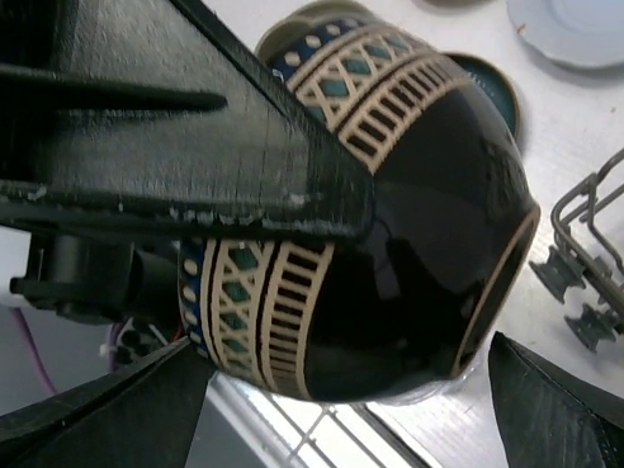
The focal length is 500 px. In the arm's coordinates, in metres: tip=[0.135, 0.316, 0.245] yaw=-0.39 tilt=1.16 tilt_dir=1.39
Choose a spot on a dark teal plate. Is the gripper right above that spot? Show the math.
Dark teal plate: at (494, 83)
Going straight down, the gripper lands at: (346, 348)
Offset right in the image ≈ 0.012 m
Offset up in the image ≈ 0.230 m
Image right, in the arm's axes = (cos(yaw), sin(yaw)) = (cos(-0.39), sin(-0.39)) = (0.925, -0.380)
Image up, in the arm's axes = (-sin(yaw), cos(yaw)) = (0.380, 0.925)
Move = offset right × image right + offset up × image up = 0.012 × (0.925, -0.380) + 0.230 × (0.380, 0.925) = (0.099, 0.208) m
Target = tip + move = (0.135, 0.316) + (0.099, 0.208) = (0.234, 0.524) m
Length of the move = √(0.099² + 0.208²) = 0.230 m
Lined up (within 0.02 m)? 0.230 ≥ 0.02, so no
